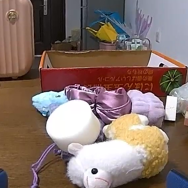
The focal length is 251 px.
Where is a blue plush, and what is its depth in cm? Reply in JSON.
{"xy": [45, 101], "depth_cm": 42.4}
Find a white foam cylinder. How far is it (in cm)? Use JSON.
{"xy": [72, 126], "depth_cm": 27.8}
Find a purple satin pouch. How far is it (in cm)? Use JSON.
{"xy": [106, 101], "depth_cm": 38.8}
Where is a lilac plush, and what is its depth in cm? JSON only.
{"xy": [147, 103], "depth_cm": 38.8}
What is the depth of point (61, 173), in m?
0.295
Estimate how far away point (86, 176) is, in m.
0.246
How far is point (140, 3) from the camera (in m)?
2.378
